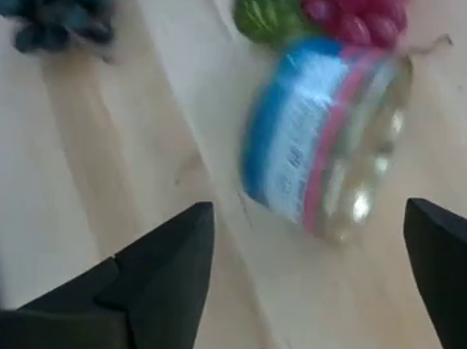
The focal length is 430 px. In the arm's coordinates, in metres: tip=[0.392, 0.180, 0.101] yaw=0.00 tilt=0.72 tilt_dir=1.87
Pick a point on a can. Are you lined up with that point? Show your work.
Can: pixel (322, 154)
Going straight down, the gripper lands at: (356, 256)
Gap right in the picture ≈ -0.004 m
Gap up in the picture ≈ 0.029 m
Picture right, in the arm's axes = (cos(yaw), sin(yaw)) = (cos(0.00), sin(0.00)) = (1.000, 0.000)
Picture up, in the arm's axes = (-sin(yaw), cos(yaw)) = (0.000, 1.000)
Move = gap right × picture right + gap up × picture up = -0.004 × (1.000, 0.000) + 0.029 × (0.000, 1.000) = (-0.004, 0.029) m
Goal = tip + move = (0.392, 0.180) + (-0.004, 0.029) = (0.388, 0.209) m
Length of the move = √((-0.004)² + 0.029²) = 0.029 m
Lined up (within 0.02 m)? 0.029 ≥ 0.02, so no
